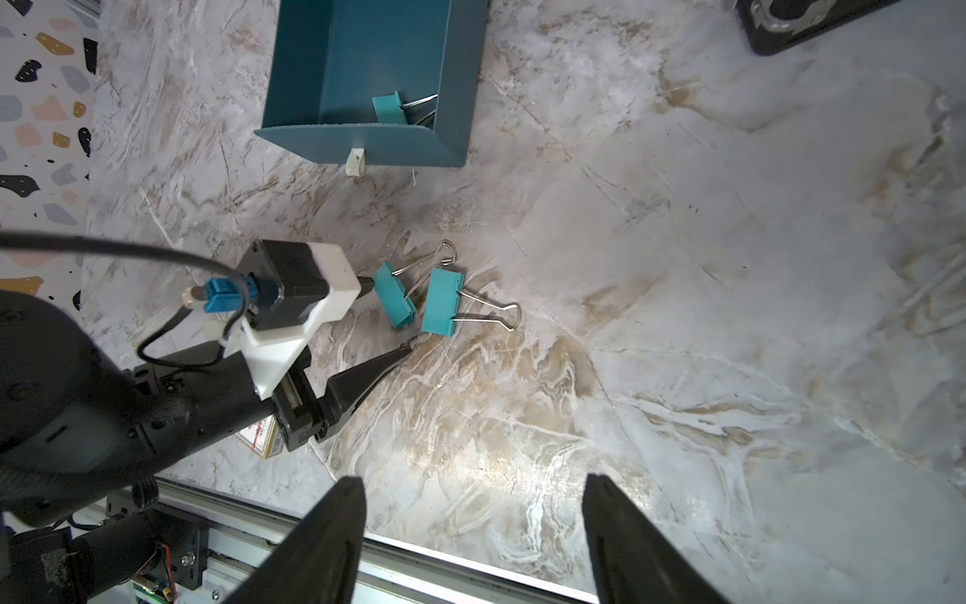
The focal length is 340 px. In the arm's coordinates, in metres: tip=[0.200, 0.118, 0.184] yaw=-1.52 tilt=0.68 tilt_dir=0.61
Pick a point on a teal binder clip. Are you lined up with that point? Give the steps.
Teal binder clip: at (444, 292)
Spot straight below the gripper: (569, 397)
Gap right in the image ≈ -0.096 m
Gap up in the image ≈ 0.075 m
Image right, in the arm's axes = (cos(yaw), sin(yaw)) = (cos(-1.52), sin(-1.52)) = (0.051, -0.999)
Image up, in the arm's axes = (-sin(yaw), cos(yaw)) = (0.999, 0.051)
Move = gap right * image right + gap up * image up = -0.096 * (0.051, -0.999) + 0.075 * (0.999, 0.051) = (0.070, 0.100) m
New position = tip + move = (0.200, 0.118) + (0.070, 0.100) = (0.270, 0.218) m
Length of the move = sqrt(0.070^2 + 0.100^2) = 0.122 m
Lined up (within 0.02 m)? 0.122 >= 0.02, so no
